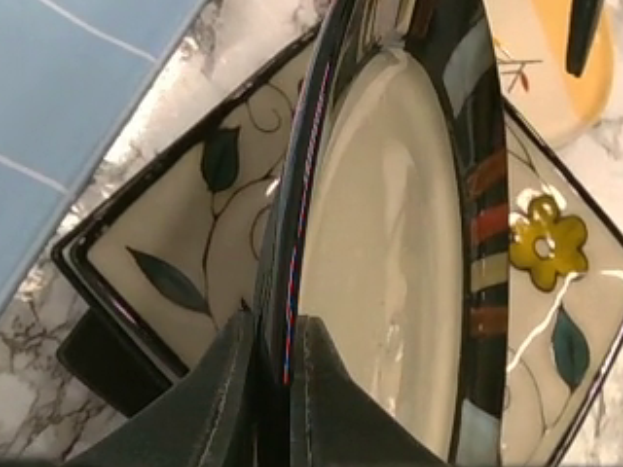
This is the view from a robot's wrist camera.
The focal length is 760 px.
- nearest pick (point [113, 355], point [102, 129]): Point [113, 355].
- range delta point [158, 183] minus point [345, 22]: 13.9 cm.
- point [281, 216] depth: 12.4 cm.
